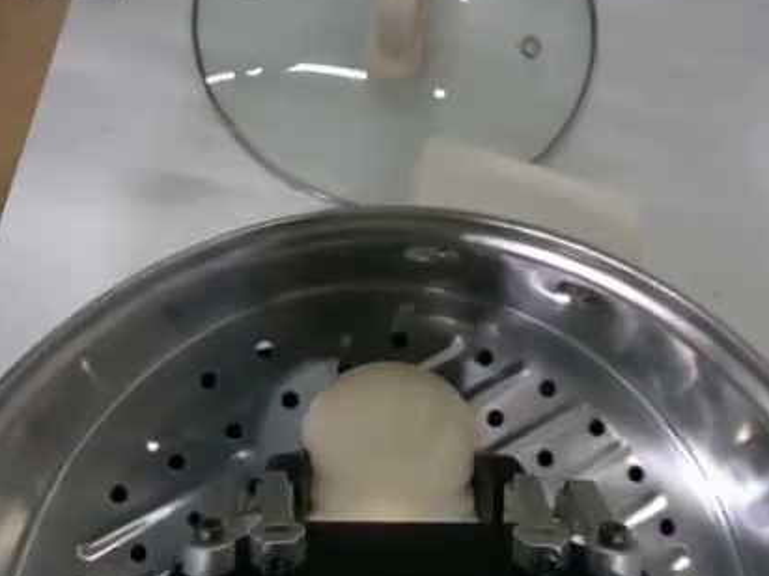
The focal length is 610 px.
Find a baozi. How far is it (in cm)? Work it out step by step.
Position in the image: (392, 444)
Endpoints: (303, 441), (476, 441)
Size in pixels = 476 - 303 = 173 px
Actual size ≈ 6.4 cm
Distance = focal length * actual size / size in pixels = 610 * 6.4 / 173 = 22.6 cm
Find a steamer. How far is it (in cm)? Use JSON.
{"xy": [691, 422], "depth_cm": 20.5}
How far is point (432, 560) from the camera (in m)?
0.15
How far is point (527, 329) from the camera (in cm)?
23.2
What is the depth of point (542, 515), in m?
0.17
